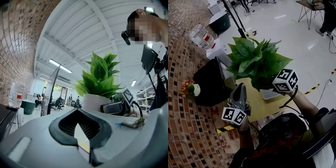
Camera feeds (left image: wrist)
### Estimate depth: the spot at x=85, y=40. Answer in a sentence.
The camera sees the spot at x=85, y=40 at a depth of 1.24 m.

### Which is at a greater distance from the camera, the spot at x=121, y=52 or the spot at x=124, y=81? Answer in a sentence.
Out of the spot at x=121, y=52 and the spot at x=124, y=81, the one further from the camera is the spot at x=124, y=81.

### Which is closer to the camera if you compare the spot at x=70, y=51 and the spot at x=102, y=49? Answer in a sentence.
Between the spot at x=70, y=51 and the spot at x=102, y=49, the one more in the foreground is the spot at x=102, y=49.

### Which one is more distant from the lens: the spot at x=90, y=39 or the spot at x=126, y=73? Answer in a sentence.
Measured from the camera, the farther of the spot at x=90, y=39 and the spot at x=126, y=73 is the spot at x=126, y=73.

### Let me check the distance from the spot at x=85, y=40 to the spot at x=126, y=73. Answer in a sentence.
Between the spot at x=85, y=40 and the spot at x=126, y=73, the distance is 2.82 m.

